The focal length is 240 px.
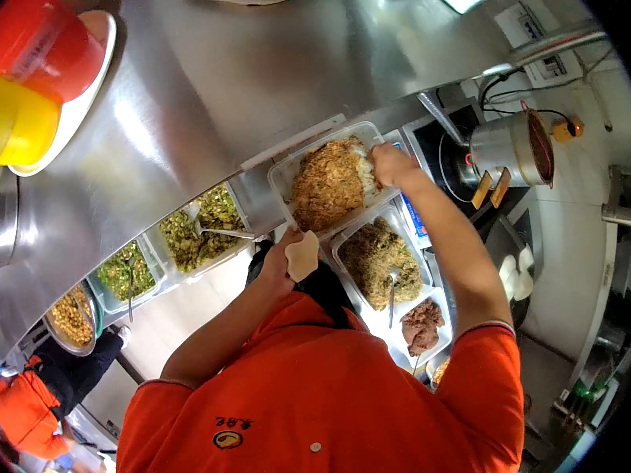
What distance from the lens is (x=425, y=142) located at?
0.57 meters

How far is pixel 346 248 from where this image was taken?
64.2 centimetres

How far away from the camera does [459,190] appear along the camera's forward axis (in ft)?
1.95

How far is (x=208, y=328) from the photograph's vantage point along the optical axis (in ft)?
1.24

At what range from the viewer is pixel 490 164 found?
47.6 centimetres

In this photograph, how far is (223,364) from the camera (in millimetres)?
335

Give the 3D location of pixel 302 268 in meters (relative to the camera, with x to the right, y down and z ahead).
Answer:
(-0.027, 0.067, 0.504)

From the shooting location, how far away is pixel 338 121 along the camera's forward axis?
0.536 ft

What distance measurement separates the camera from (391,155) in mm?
421

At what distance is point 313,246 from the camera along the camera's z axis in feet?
1.62

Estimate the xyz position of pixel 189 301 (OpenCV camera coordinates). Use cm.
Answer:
(-78.0, 41.8, 134.1)
